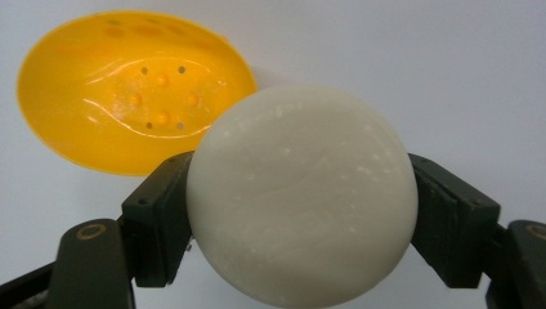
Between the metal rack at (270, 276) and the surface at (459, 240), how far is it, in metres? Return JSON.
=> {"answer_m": null}
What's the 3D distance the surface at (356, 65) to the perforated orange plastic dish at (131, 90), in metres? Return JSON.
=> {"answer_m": 0.129}
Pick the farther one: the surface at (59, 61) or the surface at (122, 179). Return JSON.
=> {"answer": "surface at (122, 179)"}
